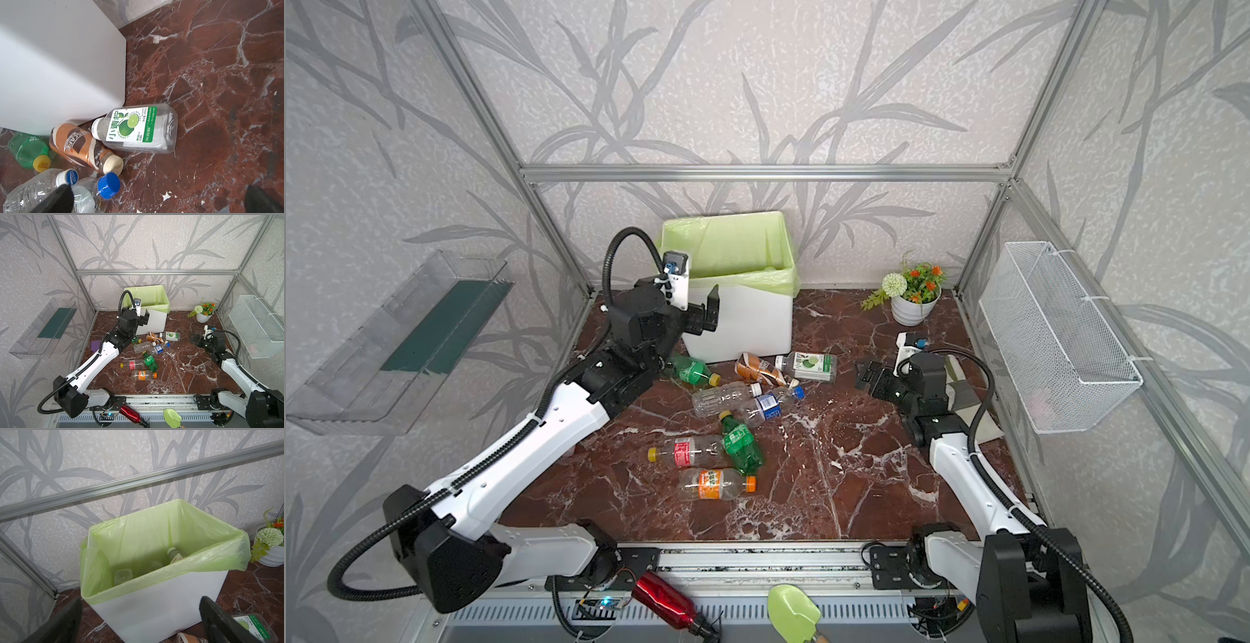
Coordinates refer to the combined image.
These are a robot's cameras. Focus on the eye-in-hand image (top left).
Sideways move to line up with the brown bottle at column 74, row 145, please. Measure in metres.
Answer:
left by 0.142
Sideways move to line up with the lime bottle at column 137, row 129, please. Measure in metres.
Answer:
left by 0.026
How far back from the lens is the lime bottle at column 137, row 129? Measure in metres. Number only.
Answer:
0.274
